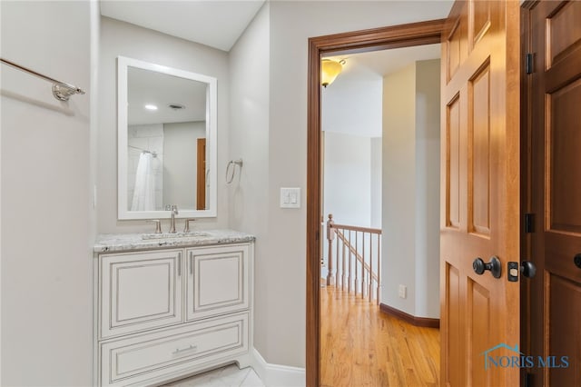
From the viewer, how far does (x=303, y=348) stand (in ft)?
5.53

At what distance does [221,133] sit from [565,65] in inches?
84.6

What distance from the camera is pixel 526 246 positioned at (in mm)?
1271

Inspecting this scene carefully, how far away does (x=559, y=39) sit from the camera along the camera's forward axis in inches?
43.9

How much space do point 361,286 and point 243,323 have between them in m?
2.01

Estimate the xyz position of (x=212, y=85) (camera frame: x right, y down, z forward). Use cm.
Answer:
(-66, -92, 239)

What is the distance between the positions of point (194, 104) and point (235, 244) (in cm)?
127

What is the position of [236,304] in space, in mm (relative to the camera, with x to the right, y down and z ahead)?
(-372, 766, 1924)

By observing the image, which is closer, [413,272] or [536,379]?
[536,379]

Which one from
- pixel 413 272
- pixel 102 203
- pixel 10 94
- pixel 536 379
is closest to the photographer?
pixel 10 94

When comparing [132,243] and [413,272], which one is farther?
[413,272]

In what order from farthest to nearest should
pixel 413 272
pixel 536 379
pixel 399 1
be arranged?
1. pixel 413 272
2. pixel 399 1
3. pixel 536 379

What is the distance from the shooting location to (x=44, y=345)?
1.11 metres

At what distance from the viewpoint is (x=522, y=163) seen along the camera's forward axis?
1275mm

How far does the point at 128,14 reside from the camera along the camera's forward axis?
6.57 ft

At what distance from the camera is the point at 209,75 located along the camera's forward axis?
2.39 meters

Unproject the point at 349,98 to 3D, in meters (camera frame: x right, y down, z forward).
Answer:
(0.79, -1.27, 3.75)

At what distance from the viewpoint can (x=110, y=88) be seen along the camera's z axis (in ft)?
6.70

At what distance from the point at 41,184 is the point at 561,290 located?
82.5 inches

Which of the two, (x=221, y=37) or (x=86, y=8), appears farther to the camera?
(x=221, y=37)

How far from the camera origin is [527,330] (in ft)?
4.10

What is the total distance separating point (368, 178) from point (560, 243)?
5.51m

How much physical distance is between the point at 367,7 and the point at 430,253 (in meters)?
2.07
